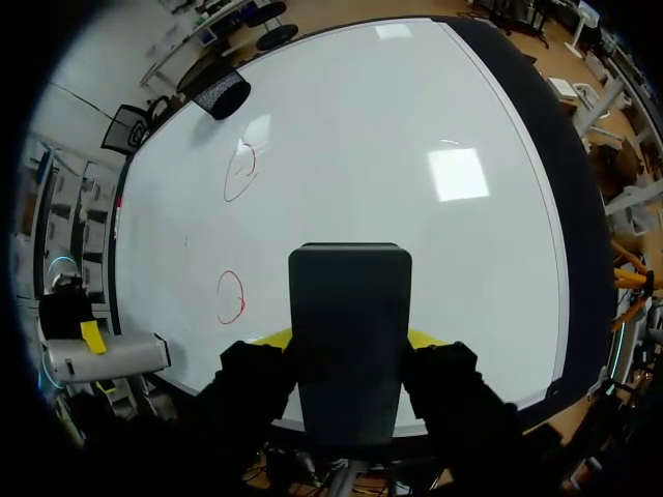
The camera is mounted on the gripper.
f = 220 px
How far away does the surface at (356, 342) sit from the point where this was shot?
around 8.2 cm
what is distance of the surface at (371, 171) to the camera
around 19.3 cm
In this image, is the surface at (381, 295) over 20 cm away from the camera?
no
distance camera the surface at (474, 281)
around 16.0 cm
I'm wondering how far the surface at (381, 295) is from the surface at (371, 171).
around 14.4 cm
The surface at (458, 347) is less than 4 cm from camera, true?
no
